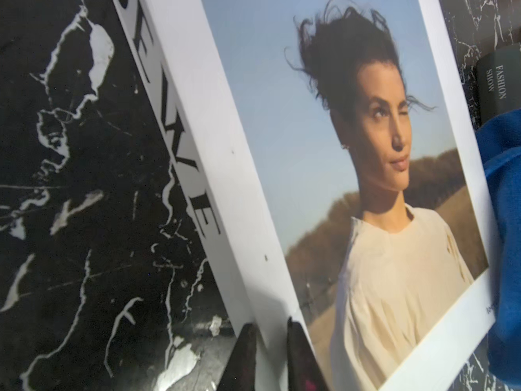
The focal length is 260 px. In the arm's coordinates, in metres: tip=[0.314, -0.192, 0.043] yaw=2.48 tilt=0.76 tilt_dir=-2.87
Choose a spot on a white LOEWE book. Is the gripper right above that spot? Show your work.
White LOEWE book: at (294, 57)
Spot straight below the gripper: (274, 337)
Error right in the image: about 0.010 m
Error up in the image: about 0.104 m
Image right, in the arm's axes = (cos(yaw), sin(yaw)) = (cos(2.48), sin(2.48)) = (-0.789, 0.614)
Image up, in the arm's axes = (-sin(yaw), cos(yaw)) = (-0.614, -0.789)
Move = error right * image right + error up * image up = 0.010 * (-0.789, 0.614) + 0.104 * (-0.614, -0.789) = (-0.072, -0.076) m
New position = tip + move = (0.314, -0.192) + (-0.072, -0.076) = (0.242, -0.268) m
Distance to move = sqrt((-0.072)^2 + (-0.076)^2) = 0.105 m
Lined up (within 0.02 m)? 0.105 >= 0.02, so no
